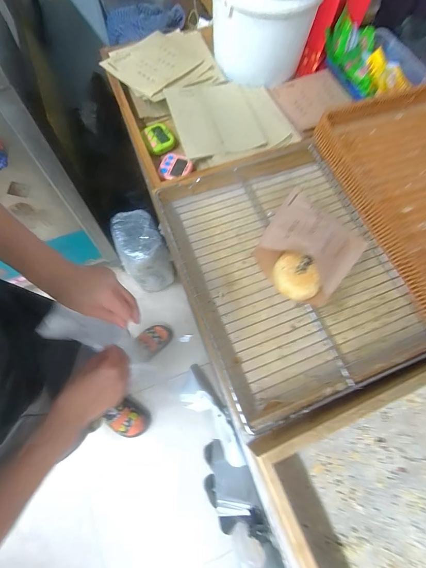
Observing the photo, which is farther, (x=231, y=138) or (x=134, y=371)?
(x=134, y=371)

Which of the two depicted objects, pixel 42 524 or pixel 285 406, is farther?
pixel 42 524

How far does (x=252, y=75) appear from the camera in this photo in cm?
65.9

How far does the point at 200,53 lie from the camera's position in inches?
25.42

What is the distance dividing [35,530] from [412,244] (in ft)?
4.846

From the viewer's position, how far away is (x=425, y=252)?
0.454 meters

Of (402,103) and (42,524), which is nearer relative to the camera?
(402,103)

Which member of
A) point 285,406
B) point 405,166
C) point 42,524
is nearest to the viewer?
point 285,406

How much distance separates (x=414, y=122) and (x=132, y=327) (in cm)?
117.9

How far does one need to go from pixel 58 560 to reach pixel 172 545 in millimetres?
394

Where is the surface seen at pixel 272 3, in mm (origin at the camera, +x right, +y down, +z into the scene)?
(102, -481, 498)

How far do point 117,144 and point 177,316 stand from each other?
0.995 meters

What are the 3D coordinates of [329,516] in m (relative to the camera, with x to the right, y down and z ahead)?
(0.147, 0.294, 0.368)

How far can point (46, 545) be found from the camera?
102.9cm

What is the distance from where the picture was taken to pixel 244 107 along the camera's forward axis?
1.968 feet

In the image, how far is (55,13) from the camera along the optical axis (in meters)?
1.274

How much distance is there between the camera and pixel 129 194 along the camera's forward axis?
1.172m

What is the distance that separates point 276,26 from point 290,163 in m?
0.243

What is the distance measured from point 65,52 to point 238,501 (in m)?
1.860

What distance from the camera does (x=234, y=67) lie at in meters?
0.659

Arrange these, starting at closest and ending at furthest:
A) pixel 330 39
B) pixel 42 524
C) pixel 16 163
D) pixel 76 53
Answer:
pixel 330 39, pixel 16 163, pixel 42 524, pixel 76 53

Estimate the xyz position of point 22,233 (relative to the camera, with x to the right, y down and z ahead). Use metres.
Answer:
(-0.240, -0.064, 0.368)

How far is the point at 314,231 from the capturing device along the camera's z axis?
16.09 inches
